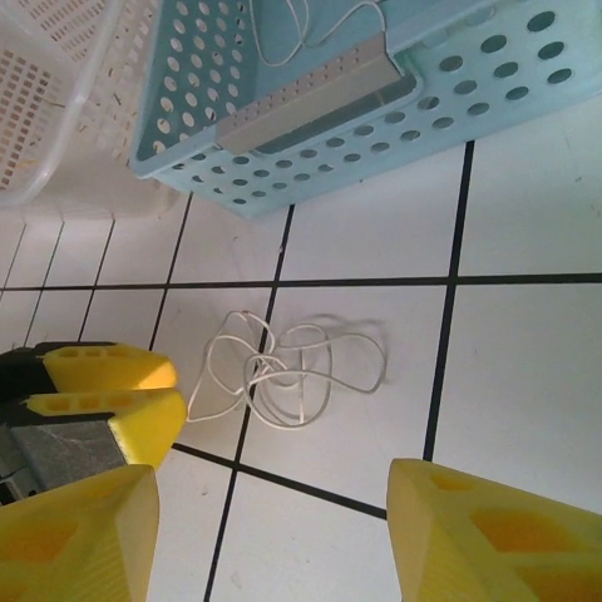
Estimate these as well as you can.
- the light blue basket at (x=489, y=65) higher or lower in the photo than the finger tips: higher
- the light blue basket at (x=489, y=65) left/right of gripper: right
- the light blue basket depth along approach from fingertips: 13.0 centimeters
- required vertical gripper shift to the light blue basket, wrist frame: up 7.1 centimeters
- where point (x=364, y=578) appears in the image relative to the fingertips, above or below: below
